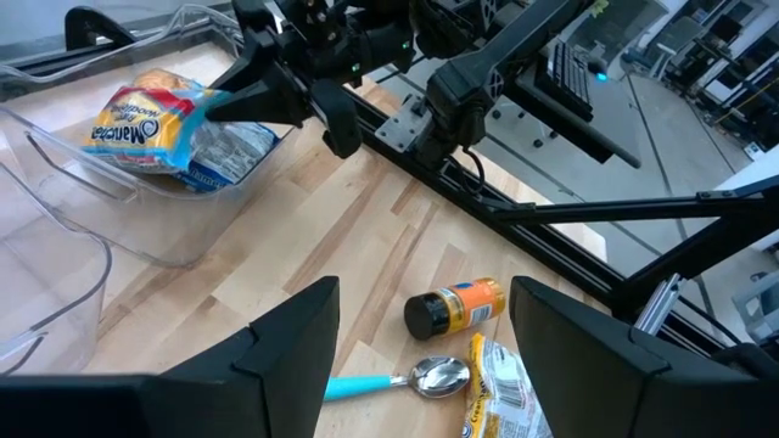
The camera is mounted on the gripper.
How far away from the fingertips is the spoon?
285 mm
